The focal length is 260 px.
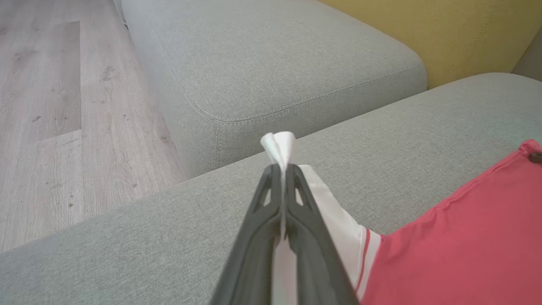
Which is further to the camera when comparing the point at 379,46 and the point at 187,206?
the point at 379,46

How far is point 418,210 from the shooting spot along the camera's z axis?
0.765 feet

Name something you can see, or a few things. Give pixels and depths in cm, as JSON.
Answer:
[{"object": "white sleeve fabric", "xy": [278, 145], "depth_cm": 11.8}, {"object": "yellow backrest", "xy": [419, 2], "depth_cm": 59.0}]

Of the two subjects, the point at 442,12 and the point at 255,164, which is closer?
the point at 255,164

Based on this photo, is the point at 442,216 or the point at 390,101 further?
the point at 390,101

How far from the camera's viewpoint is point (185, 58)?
20.66 inches

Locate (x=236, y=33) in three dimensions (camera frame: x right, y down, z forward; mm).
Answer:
(-76, -264, 570)

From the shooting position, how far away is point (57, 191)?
718mm

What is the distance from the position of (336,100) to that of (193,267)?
0.38 metres

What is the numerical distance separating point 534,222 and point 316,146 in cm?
22.6

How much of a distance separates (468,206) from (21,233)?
90.4 centimetres

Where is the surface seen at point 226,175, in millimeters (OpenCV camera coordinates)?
(-50, 26, 295)

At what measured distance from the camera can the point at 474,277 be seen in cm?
18.6

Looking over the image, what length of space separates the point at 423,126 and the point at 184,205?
0.31m

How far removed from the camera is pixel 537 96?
407mm

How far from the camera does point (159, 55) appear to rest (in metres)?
0.59

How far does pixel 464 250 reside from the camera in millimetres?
201

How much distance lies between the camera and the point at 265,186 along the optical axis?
0.310 feet
